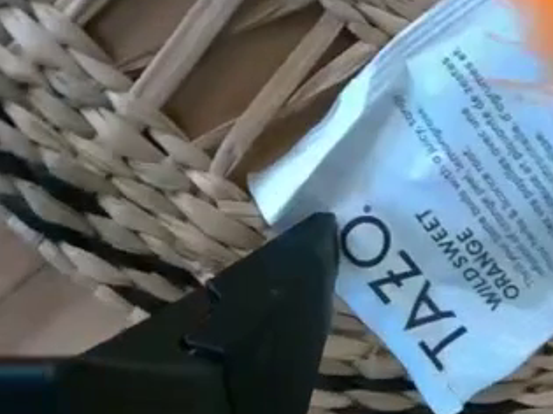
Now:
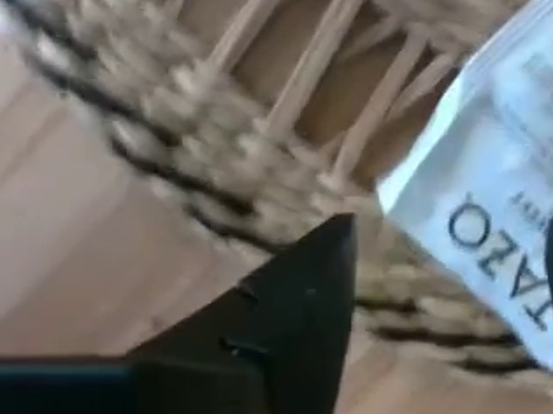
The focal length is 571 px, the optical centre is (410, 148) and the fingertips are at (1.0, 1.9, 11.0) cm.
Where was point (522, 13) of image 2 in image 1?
out of view
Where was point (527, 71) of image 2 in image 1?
[449, 67]
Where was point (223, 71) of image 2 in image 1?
[74, 23]
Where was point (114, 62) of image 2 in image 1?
out of view
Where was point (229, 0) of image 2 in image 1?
out of view
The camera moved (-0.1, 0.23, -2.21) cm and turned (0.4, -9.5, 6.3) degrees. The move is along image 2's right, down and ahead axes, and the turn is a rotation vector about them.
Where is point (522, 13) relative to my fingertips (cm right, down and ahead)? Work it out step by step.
Match in image 1: out of view, so can't triangulate
Estimated depth ≈ 12.8 cm
Right of the camera = (x - centre x) · depth / focal length = (522 - 410) · 12.8 / 571 = 2.5 cm
Down from the camera = (y - centre y) · depth / focal length = (13 - 148) · 12.8 / 571 = -3.0 cm
Offset = (right, down, depth) - fingertips = (2.5, -3.0, 12.8) - (1.0, 1.9, 11.0) = (1.5, -4.9, 1.8) cm
Would closing now pinch that exact spot? no
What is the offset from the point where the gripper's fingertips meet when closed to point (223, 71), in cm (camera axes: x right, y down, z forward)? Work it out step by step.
Match in image 1: (74, 23)
Lens distortion: small
Corrected for the turn = (74, 23) rotated by (-0.4, 9.5, -6.3) degrees = (181, 66)
Shift in x = 181 - 223 = -42 px
Pixels from centre = 181 - 410 = -229 px
Depth = (focal length · move right - pixels from centre · move ahead) / shift = (571 · (-0.1) - (-229) · (-2.21)) / (-42) = (-57.1 - 506.09) / (-42) = -563.19 / (-42) = 13.4 cm
Right of the camera = (x - centre x) · depth / focal length = (223 - 410) · 13.4 / 571 = -4.4 cm
Down from the camera = (y - centre y) · depth / focal length = (71 - 148) · 13.4 / 571 = -1.8 cm
Offset = (right, down, depth) - fingertips = (-4.4, -1.8, 13.4) - (1.0, 1.9, 11.0) = (-5.4, -3.7, 2.4) cm
Would closing now pinch that exact spot? no
